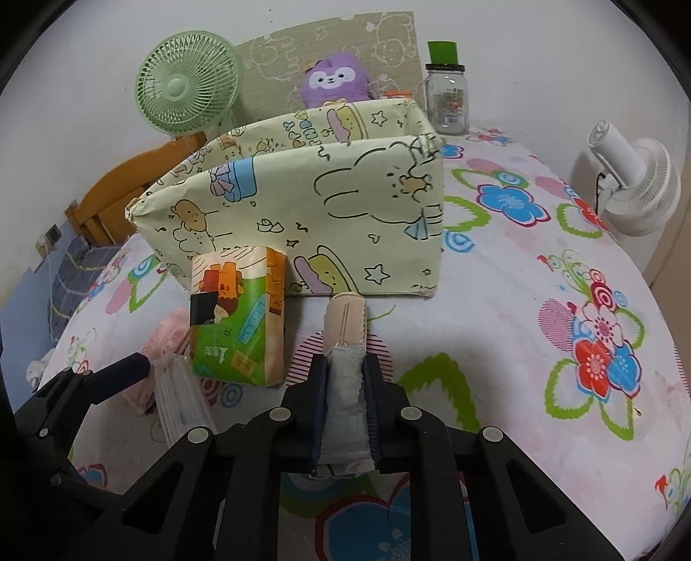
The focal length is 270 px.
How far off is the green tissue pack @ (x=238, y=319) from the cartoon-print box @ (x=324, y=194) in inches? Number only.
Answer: 2.9
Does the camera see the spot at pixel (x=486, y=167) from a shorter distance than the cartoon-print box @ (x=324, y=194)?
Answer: No
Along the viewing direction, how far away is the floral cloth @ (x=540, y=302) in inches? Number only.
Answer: 5.5
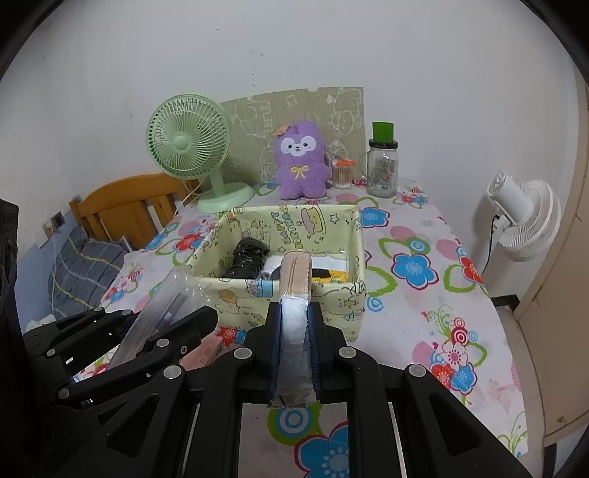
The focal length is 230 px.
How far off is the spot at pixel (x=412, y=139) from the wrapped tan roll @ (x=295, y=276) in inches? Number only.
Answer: 25.3
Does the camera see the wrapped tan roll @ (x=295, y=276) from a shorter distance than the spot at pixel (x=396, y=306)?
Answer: Yes
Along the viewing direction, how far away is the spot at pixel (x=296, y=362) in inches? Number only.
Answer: 3.9
